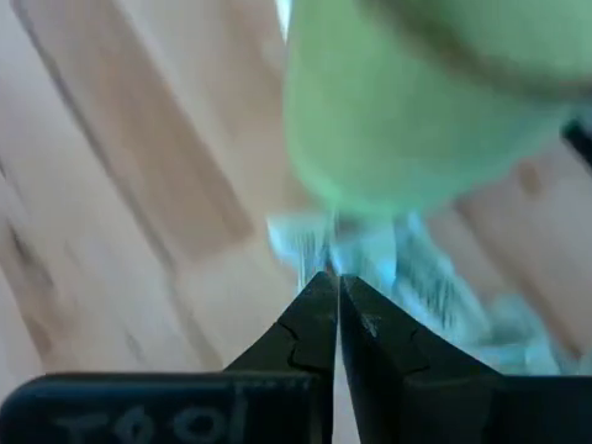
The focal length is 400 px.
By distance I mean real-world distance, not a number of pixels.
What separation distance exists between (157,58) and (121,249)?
0.319 ft

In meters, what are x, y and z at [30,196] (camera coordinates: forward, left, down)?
(0.155, 0.102, -0.010)

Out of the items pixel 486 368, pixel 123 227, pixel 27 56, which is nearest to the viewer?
pixel 486 368

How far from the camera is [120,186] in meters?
0.164

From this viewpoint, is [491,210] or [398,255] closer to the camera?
[398,255]

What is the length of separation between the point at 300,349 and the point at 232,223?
0.348ft

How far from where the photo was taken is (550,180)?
20.9 cm

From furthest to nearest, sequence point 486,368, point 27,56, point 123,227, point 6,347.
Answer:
point 27,56 > point 123,227 > point 6,347 > point 486,368

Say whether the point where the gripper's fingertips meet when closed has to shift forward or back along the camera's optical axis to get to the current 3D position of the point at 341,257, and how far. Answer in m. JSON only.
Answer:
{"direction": "forward", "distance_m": 0.055}

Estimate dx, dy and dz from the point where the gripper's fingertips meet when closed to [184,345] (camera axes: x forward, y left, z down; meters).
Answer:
(0.035, 0.053, 0.025)

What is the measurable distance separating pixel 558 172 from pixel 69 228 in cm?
23.8

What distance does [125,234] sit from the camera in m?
0.156

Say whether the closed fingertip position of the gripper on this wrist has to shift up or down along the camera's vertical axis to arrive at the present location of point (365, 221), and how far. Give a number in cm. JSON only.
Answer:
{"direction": "up", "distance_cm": 2.0}

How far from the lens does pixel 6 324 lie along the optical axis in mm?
136

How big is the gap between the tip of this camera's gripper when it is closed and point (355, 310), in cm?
2.5

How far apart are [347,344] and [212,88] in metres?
0.146

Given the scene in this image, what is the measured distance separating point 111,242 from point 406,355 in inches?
5.01

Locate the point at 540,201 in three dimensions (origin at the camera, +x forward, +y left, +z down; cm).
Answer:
(20.2, -12.6, -1.0)

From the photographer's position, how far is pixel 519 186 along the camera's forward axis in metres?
0.203

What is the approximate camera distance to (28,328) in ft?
0.450

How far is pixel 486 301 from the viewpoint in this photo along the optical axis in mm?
169

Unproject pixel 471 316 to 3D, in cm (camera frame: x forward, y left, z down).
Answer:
(16.2, -7.2, 3.9)

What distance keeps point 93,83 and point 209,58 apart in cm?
5.5

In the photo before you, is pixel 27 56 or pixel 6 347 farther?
pixel 27 56

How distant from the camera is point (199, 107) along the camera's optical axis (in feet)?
0.610

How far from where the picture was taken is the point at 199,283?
0.154m

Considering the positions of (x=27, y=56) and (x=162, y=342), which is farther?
(x=27, y=56)
